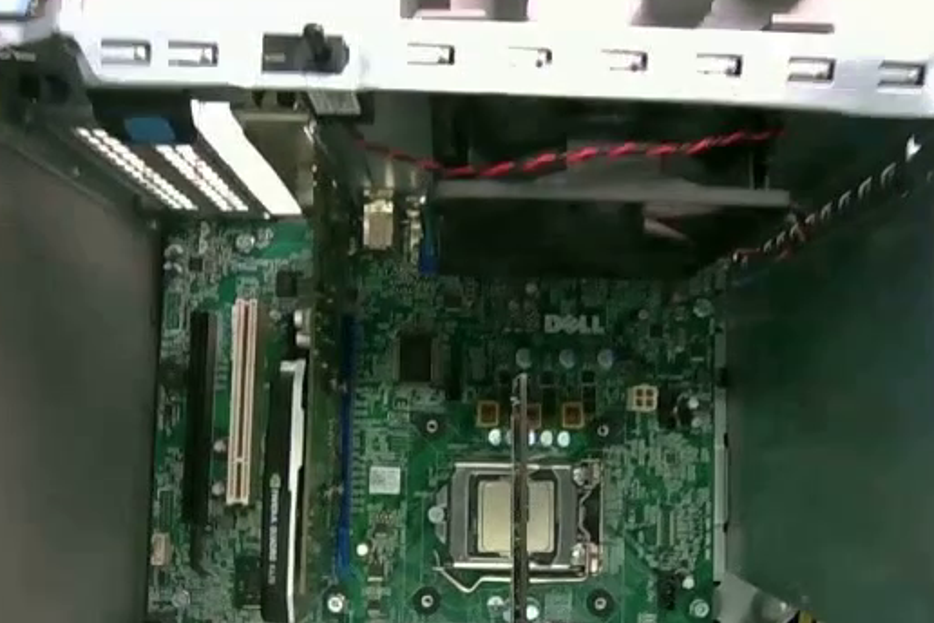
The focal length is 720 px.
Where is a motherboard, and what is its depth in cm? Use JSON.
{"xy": [332, 522], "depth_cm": 27.8}
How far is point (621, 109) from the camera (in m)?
0.171
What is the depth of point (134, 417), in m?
0.297
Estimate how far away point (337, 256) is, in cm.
27.5
